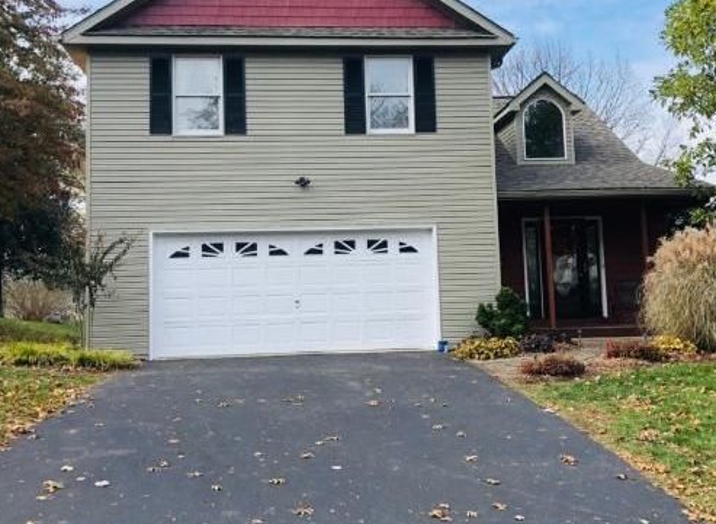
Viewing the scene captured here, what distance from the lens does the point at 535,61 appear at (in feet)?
114

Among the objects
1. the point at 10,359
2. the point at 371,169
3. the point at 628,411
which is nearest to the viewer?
the point at 628,411

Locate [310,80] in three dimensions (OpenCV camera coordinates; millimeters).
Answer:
(-878, -3324, 13676)

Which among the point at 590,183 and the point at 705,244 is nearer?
the point at 705,244

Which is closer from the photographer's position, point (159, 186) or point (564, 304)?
point (159, 186)

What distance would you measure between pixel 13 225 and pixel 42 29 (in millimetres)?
6796

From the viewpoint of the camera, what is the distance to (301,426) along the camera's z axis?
316 inches

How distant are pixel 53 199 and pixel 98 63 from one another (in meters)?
10.6

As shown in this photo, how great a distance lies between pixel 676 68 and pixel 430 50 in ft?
14.0

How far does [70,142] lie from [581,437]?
603 inches

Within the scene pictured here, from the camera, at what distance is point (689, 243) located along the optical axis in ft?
38.8

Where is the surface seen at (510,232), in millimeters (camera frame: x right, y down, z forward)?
(3168, -610, 15763)

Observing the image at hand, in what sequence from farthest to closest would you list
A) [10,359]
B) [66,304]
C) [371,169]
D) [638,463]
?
[66,304], [371,169], [10,359], [638,463]

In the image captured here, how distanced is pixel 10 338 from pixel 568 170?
11926mm

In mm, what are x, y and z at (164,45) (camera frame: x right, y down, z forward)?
(-3421, -3831, 13154)

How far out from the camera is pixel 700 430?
7650mm

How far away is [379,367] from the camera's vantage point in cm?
1158

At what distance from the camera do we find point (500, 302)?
13482 millimetres

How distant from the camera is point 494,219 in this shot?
1405 centimetres

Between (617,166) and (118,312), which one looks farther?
(617,166)

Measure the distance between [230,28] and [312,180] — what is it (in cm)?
314

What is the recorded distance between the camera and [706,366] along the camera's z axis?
1050cm

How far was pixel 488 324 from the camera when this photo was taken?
1347cm
